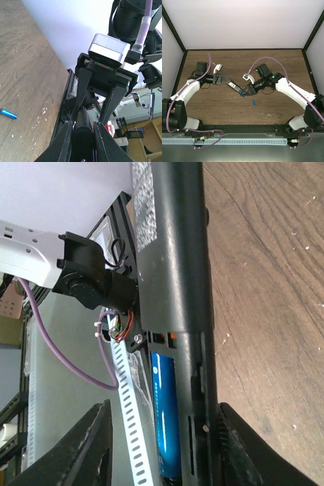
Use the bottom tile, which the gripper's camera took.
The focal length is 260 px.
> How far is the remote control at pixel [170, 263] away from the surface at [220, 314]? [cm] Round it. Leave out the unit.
28
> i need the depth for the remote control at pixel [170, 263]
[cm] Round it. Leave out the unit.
7
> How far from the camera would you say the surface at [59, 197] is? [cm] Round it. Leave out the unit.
62
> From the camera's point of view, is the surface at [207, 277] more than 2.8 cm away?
Yes.
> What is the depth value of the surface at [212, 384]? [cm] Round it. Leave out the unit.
7
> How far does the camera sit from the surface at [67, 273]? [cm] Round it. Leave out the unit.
35
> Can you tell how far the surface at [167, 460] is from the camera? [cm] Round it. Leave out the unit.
8
